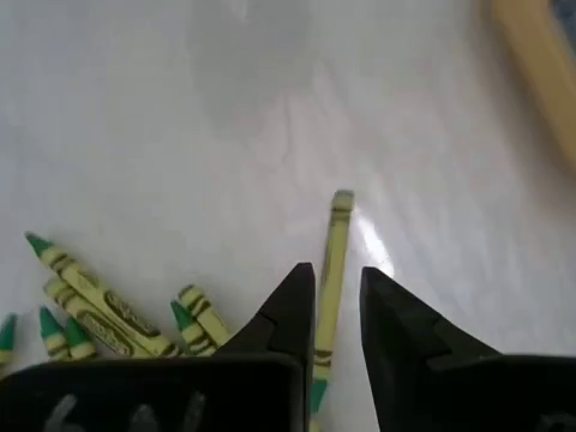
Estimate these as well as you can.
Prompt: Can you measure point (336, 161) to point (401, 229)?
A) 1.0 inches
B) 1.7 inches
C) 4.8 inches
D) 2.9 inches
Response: B

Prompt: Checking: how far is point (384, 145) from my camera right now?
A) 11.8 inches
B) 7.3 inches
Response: B

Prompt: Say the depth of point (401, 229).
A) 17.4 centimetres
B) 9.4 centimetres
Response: A

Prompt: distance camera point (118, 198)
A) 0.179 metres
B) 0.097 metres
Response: A

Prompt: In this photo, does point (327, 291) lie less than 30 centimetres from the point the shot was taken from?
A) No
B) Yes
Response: B

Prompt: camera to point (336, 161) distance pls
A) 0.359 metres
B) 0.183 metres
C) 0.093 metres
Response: B

